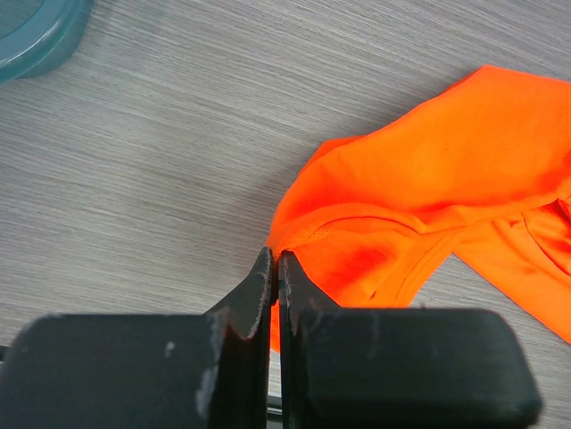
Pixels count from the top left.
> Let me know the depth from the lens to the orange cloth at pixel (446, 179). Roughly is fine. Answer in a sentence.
The distance from the camera to the orange cloth at pixel (446, 179) is 12 inches.
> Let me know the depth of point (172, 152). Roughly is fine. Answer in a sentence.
The distance from the camera to point (172, 152) is 11 inches.
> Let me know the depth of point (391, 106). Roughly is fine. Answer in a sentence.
The distance from the camera to point (391, 106) is 13 inches.
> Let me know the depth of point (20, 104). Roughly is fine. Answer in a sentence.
The distance from the camera to point (20, 104) is 10 inches.
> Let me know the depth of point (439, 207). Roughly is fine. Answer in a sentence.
The distance from the camera to point (439, 207) is 12 inches.
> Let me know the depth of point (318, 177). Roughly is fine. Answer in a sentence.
The distance from the camera to point (318, 177) is 10 inches.
